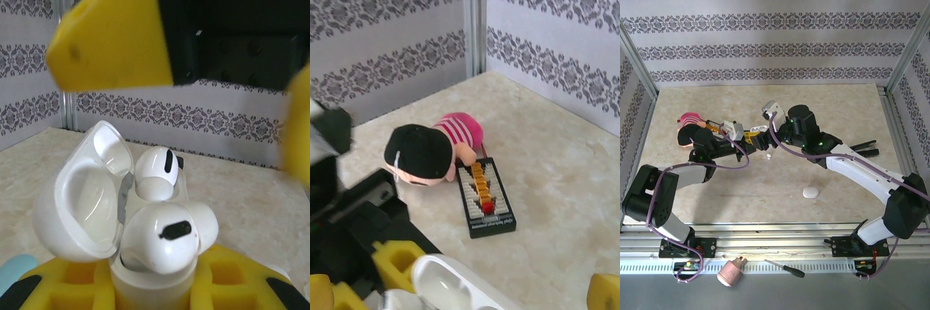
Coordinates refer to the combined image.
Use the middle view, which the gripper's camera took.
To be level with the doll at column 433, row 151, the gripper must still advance 33.3 cm.
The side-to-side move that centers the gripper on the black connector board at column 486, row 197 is 4.2 cm right.
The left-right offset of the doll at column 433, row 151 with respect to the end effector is 3.7 cm left.
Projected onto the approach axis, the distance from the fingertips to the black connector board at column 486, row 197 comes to 30.9 cm.
